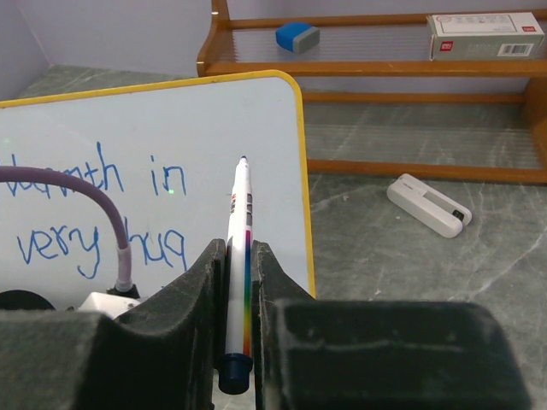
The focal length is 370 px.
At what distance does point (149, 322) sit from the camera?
0.072 meters

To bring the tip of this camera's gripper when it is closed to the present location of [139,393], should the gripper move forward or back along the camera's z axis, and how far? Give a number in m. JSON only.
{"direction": "back", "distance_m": 0.101}

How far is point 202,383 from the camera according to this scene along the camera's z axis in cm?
8.4

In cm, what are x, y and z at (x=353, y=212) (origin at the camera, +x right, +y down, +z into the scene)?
(11.1, 1.0, 52.4)

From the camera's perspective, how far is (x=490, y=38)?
429 mm

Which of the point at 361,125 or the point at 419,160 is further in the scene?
the point at 361,125

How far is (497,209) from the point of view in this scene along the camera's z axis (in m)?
0.505

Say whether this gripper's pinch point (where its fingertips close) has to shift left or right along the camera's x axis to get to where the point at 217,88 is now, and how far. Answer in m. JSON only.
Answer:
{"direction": "left", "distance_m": 0.037}

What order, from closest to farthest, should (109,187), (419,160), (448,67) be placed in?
(109,187) < (448,67) < (419,160)

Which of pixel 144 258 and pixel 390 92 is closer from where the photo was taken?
pixel 144 258

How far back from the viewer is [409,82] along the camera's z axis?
0.647m

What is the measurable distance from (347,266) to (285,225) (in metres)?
0.155

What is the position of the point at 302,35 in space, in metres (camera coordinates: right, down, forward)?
(0.039, -0.226, 0.493)

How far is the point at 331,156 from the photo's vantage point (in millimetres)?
593

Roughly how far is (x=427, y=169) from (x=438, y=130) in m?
0.112

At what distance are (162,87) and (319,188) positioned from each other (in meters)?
0.295

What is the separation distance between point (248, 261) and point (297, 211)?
219 mm

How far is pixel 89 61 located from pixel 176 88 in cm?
67.5

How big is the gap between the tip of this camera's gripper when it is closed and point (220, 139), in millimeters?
205

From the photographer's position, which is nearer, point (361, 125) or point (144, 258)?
point (144, 258)

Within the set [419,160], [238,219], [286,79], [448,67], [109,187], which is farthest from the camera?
[419,160]

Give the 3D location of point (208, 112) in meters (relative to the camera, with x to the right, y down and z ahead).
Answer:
(-0.058, -0.083, 0.329)

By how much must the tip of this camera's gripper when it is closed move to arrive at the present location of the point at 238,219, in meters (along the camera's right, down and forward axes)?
(-0.002, -0.012, 0.007)

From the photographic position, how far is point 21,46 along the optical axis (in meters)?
0.824

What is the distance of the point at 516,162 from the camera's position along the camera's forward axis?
55.0 cm

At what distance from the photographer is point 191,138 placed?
33.6cm

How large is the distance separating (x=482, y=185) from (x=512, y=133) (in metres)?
0.126
